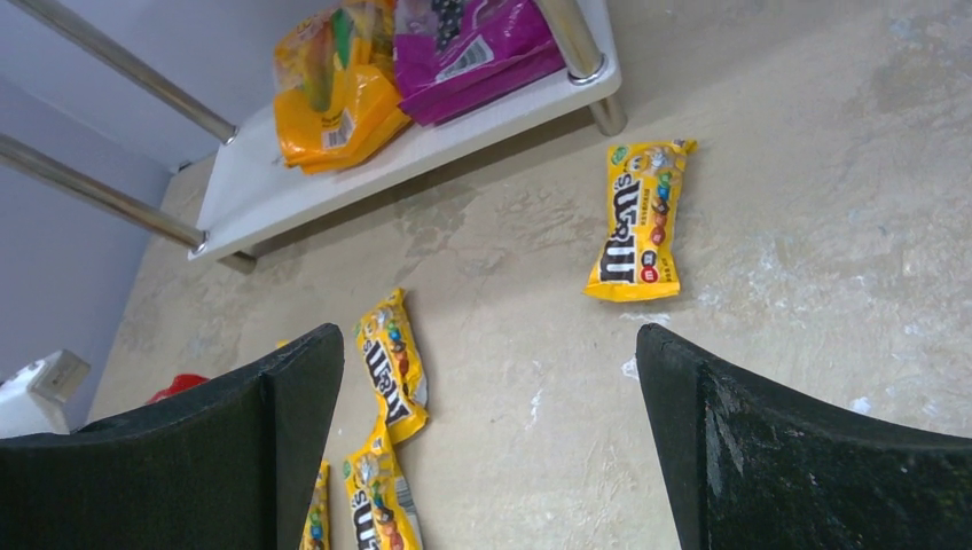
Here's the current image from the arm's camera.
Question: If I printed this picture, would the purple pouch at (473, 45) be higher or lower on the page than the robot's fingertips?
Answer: higher

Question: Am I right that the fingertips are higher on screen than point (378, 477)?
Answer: yes

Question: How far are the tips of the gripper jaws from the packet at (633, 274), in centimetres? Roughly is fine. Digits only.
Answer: 21

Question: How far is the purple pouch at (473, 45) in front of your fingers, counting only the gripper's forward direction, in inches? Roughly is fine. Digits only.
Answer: 11

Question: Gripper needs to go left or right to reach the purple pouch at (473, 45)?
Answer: left

